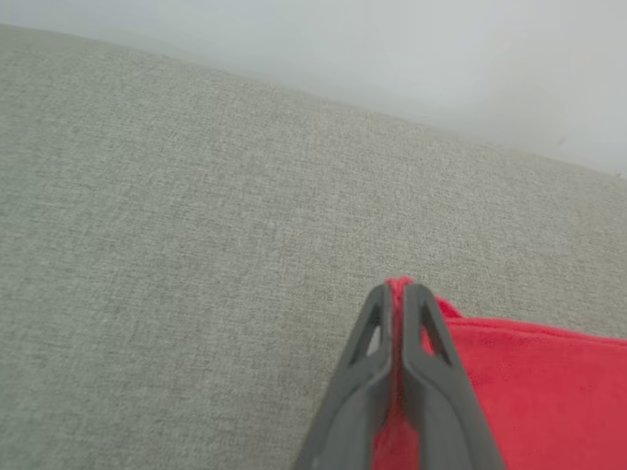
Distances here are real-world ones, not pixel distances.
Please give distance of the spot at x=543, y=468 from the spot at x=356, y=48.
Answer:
35.8 cm
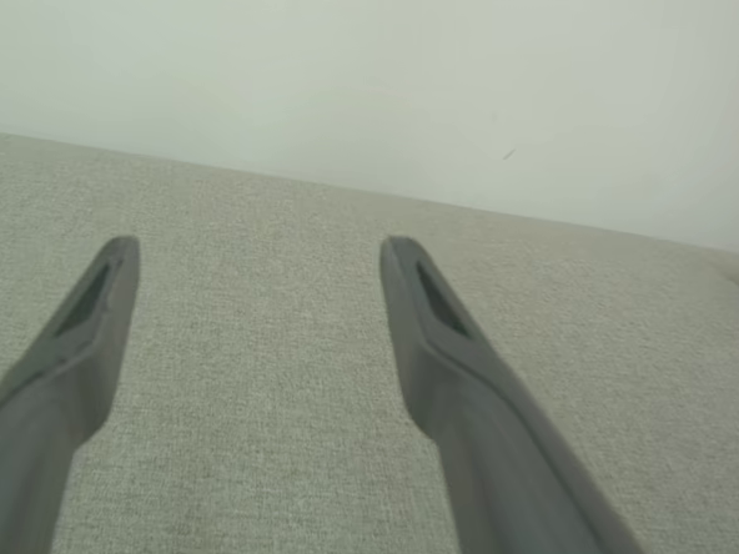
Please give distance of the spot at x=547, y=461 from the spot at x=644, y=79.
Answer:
67.3 cm
